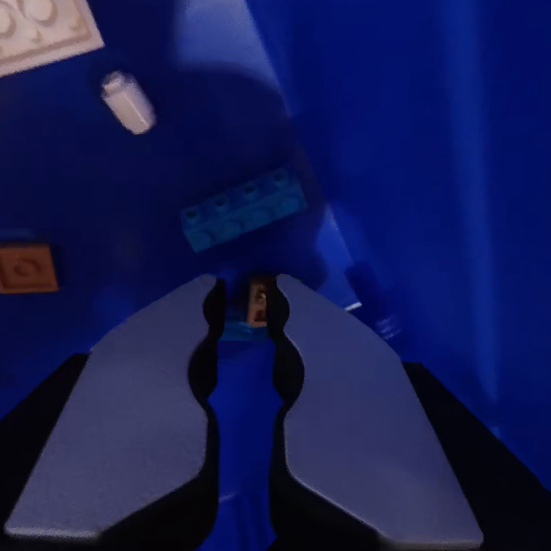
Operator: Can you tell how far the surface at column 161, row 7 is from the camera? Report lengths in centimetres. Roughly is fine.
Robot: ~9 centimetres
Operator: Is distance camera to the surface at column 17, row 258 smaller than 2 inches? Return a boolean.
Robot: false
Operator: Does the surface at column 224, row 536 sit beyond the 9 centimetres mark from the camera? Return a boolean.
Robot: true
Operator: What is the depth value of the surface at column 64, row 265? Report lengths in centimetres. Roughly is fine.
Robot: ~13 centimetres
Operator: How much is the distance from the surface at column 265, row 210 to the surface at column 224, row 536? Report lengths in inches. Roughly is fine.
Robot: ~4 inches
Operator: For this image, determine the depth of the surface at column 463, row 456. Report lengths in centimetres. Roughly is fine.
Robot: ~8 centimetres
